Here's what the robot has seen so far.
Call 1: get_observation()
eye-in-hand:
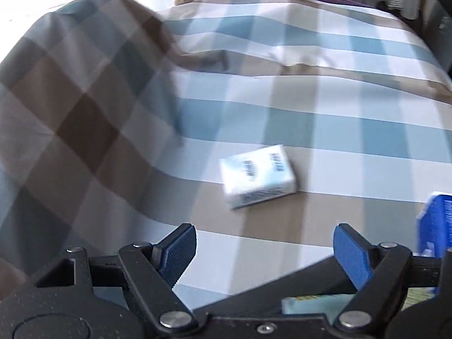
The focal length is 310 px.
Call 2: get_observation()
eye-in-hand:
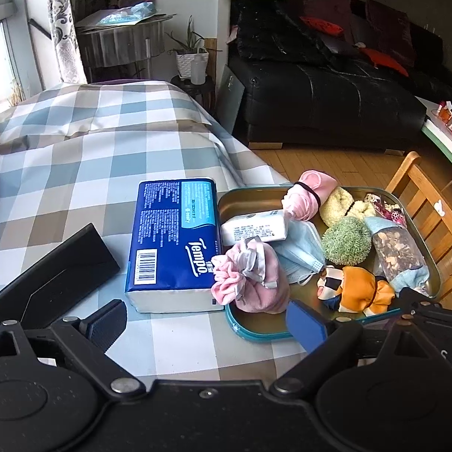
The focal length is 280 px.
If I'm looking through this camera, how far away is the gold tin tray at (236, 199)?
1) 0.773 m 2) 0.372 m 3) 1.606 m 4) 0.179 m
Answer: 2)
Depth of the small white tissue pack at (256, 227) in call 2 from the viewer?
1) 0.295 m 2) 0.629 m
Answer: 1)
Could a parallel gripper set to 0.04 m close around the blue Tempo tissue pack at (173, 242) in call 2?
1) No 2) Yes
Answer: 1)
